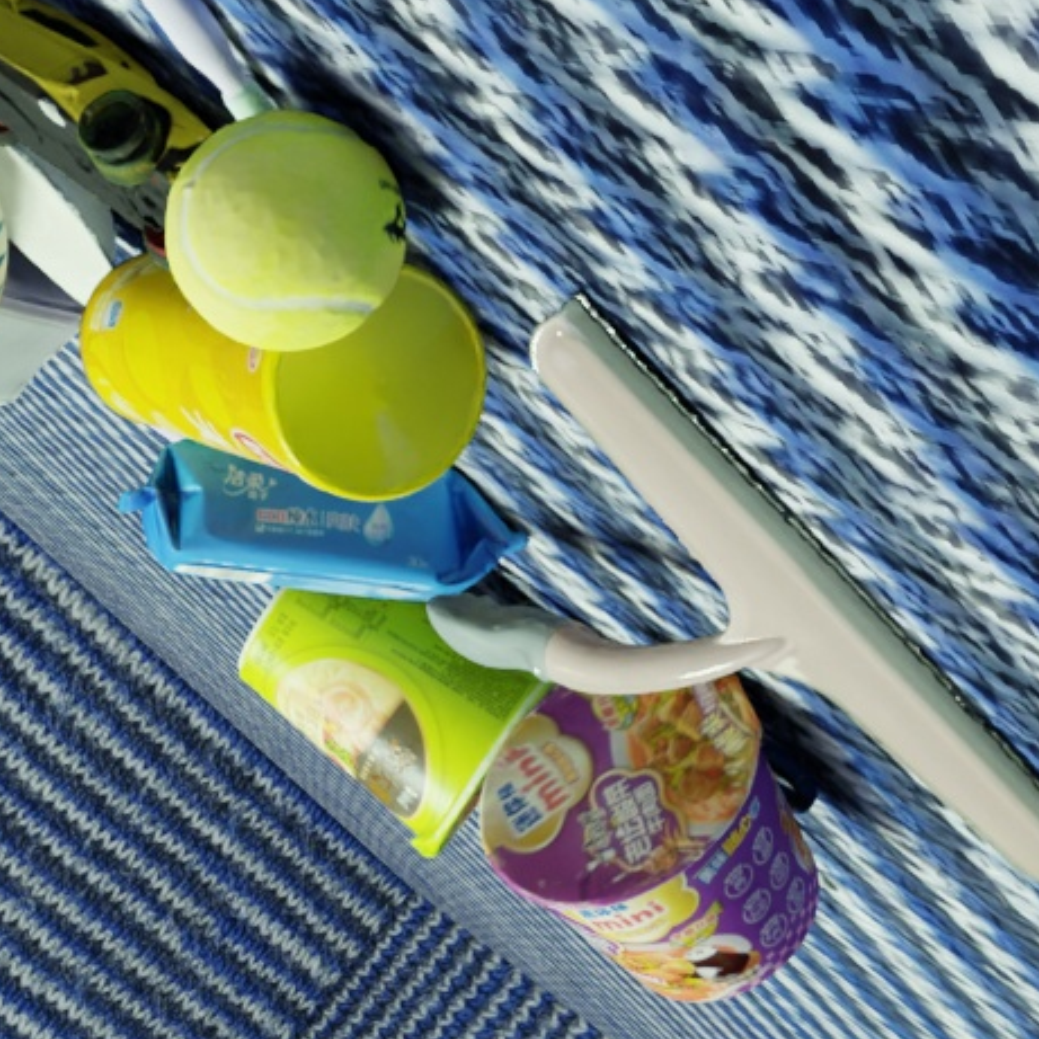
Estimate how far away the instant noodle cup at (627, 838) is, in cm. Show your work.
Edges: (479, 838), (804, 840)
True size across the view ≈ 12.2 cm
Apparent size = √((804 − 479)² + (840 − 838)²) = 325 px
Focal length ≈ 2070 px
Depth = focal length × true size / apparent size = 2070 × 12.2 / 325 = 77.7 cm
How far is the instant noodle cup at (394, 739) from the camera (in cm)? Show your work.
Edges: (256, 624), (487, 772)
True size across the view ≈ 12.4 cm
Apparent size = √((487 − 256)² + (772 − 624)²) = 274 px
Depth = focal length × true size / apparent size = 2070 × 12.4 / 274 = 93.7 cm
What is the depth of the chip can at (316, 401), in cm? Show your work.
Edges: (83, 368), (486, 386)
True size across the view ≈ 13.7 cm
Apparent size = √((486 − 83)² + (386 − 368)²) = 403 px
Depth = focal length × true size / apparent size = 2070 × 13.7 / 403 = 70.4 cm
